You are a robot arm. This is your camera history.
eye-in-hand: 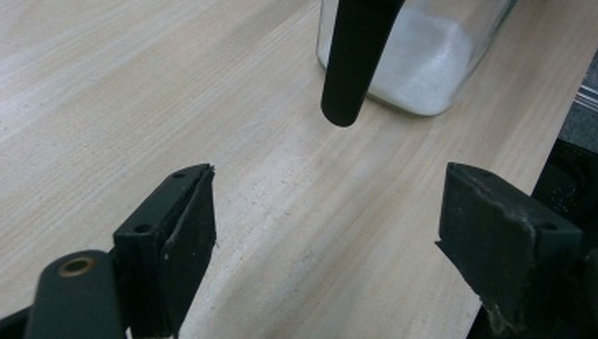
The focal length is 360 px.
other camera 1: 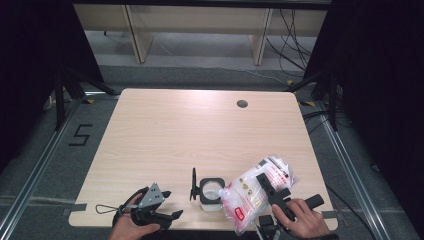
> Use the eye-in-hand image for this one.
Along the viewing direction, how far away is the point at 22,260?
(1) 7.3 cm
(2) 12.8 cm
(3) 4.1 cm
(2)
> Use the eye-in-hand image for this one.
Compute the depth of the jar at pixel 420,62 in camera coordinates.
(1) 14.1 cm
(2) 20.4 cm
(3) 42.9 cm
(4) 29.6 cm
(1)
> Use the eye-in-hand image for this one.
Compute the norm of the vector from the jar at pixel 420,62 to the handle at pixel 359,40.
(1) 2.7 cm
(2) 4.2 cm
(2)
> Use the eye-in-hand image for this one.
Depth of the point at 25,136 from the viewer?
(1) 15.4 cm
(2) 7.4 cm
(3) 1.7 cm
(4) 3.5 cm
(1)
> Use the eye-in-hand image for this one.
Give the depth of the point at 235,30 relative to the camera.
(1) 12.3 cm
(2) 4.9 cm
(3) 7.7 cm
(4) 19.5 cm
(4)
